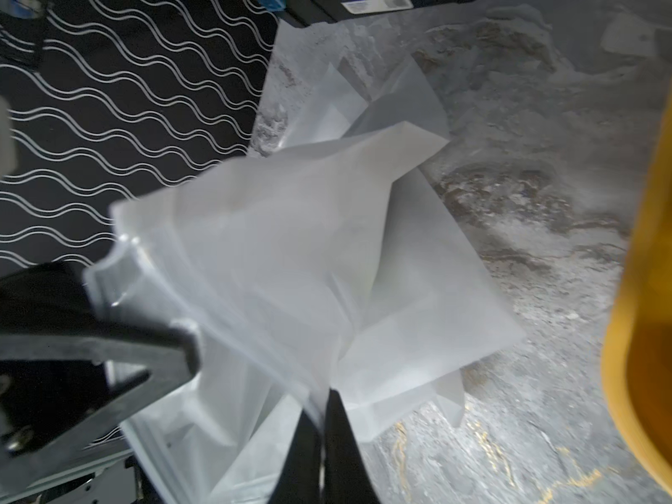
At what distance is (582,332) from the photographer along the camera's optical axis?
0.609 ft

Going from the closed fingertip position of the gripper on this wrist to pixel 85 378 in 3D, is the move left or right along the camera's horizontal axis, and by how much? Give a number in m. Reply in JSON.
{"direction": "left", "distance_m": 0.103}

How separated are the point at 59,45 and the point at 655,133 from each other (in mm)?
628

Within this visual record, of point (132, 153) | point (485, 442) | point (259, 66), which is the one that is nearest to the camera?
point (485, 442)

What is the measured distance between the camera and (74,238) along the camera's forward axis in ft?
1.428

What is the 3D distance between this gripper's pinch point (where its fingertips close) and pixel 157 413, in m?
0.084

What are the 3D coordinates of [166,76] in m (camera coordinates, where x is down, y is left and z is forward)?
(-0.271, 0.282, 0.452)

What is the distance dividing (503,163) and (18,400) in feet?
0.986

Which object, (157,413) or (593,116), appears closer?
(157,413)

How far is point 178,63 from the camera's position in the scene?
457 millimetres

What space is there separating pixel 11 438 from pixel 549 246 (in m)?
0.291

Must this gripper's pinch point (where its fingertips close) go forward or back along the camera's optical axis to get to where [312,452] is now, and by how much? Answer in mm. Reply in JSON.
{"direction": "back", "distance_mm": 28}

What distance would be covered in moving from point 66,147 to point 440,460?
23.34 inches

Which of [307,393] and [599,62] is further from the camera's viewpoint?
[599,62]

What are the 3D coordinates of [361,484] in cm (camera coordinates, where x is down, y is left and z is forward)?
(4.6, -0.5, 6.1)

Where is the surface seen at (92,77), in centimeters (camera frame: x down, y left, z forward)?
(-23.8, 35.7, 39.5)

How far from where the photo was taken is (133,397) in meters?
0.105

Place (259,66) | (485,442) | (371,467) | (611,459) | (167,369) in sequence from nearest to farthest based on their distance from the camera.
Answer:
(167,369) → (611,459) → (485,442) → (371,467) → (259,66)

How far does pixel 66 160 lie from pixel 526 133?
57.6 cm

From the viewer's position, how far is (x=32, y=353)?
0.305 ft

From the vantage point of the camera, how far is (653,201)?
0.122 metres

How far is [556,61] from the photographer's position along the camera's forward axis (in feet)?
0.669

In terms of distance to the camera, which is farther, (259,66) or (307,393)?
(259,66)

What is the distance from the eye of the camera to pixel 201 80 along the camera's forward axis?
0.486 metres

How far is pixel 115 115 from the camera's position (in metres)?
0.425

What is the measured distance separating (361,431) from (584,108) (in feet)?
0.897

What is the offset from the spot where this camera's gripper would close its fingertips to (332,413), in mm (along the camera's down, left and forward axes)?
(-6, -2, -14)
